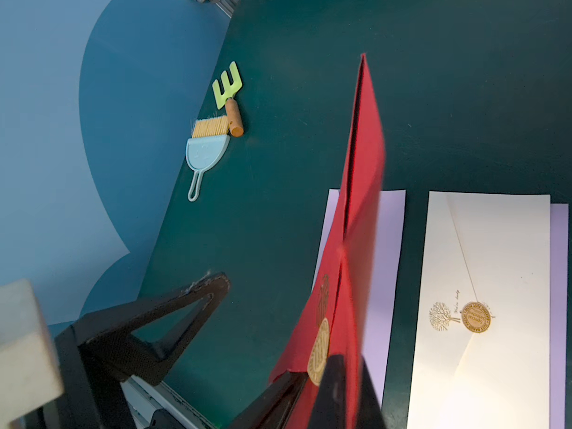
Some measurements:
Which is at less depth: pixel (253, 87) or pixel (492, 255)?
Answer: Should be pixel (492, 255).
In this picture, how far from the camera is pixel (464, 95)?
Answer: I'd estimate 0.334 metres.
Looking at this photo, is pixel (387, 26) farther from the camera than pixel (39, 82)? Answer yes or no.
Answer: no
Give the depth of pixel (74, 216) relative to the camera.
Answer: I'd estimate 0.609 metres.
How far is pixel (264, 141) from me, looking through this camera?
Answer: 0.540 metres.
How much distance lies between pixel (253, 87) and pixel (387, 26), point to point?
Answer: The distance is about 0.269 metres.
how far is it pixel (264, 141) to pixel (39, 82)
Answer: Straight line: 0.354 metres.
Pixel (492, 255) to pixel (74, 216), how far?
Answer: Somewhere around 0.647 metres.
